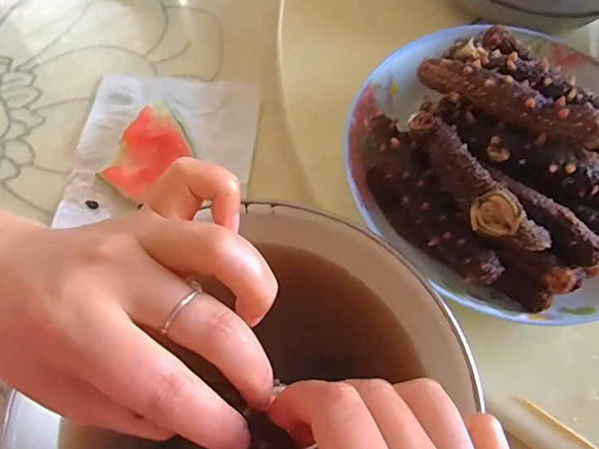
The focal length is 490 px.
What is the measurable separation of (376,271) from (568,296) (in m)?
0.11

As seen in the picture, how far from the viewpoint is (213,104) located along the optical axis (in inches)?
15.03

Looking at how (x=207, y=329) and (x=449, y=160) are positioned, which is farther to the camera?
(x=449, y=160)

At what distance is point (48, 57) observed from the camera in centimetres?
40.0

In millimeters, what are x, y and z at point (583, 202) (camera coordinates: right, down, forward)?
(151, -11, 254)

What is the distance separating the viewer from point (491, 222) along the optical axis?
24.2 cm

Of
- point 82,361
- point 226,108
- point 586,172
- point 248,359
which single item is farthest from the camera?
point 226,108

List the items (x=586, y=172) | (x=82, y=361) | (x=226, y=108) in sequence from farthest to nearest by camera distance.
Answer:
1. (x=226, y=108)
2. (x=586, y=172)
3. (x=82, y=361)

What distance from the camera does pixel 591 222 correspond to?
255 mm

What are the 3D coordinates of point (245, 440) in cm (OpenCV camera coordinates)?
(-2.0, 8.1, 18.6)

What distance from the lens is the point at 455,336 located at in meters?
0.23

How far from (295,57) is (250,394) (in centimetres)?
26.4

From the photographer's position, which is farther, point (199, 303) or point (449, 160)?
point (449, 160)

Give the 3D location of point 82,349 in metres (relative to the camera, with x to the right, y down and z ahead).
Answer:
(-0.067, 0.038, 0.154)

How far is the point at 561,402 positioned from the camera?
261mm

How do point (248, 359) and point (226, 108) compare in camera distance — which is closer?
point (248, 359)

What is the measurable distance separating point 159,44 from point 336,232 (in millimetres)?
253

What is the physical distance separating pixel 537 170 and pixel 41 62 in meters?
0.38

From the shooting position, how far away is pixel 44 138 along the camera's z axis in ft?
1.21

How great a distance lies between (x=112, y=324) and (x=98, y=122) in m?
0.25

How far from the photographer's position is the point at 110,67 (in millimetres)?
395

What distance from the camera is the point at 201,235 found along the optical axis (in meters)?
0.17

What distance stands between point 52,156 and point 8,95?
7.2 cm
